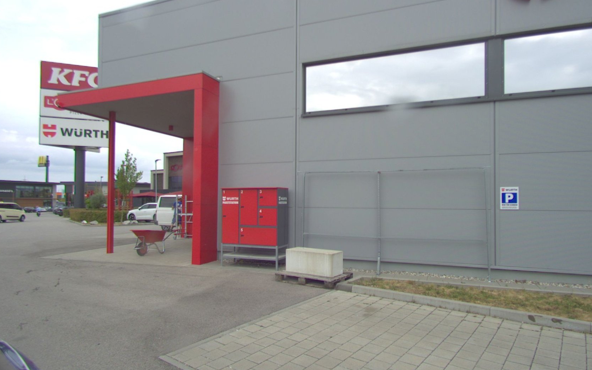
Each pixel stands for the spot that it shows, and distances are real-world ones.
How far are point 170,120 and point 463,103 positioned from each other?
28.1ft

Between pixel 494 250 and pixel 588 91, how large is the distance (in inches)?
120

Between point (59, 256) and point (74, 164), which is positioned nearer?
point (59, 256)

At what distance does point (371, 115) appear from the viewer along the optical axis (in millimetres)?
7261

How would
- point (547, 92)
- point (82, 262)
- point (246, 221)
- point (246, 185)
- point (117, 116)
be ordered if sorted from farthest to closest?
point (117, 116)
point (82, 262)
point (246, 185)
point (246, 221)
point (547, 92)

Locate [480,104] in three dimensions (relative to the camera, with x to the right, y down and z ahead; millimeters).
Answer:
(3419, -1456, 6478)

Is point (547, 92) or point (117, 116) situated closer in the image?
point (547, 92)

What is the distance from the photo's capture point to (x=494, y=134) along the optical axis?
6.39 metres

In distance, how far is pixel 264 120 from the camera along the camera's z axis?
8.21 m

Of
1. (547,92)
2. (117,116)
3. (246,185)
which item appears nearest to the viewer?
(547,92)

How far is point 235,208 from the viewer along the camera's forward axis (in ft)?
25.1

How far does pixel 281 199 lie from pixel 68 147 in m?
49.5

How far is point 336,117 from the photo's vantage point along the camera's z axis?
7.53m

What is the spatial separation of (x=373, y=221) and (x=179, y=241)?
29.5 ft

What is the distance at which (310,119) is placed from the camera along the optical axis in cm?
778

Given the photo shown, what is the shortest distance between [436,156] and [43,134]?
53015 mm

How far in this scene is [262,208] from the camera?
24.3 feet

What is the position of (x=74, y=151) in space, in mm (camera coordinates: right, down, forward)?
(-29616, -4322, 48450)

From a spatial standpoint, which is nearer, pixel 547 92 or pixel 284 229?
pixel 547 92

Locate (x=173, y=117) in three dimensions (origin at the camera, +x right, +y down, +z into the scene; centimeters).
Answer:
(-375, -202, 1103)

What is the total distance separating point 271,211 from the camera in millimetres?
7336

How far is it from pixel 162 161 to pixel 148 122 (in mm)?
47703

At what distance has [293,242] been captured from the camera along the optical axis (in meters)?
7.78
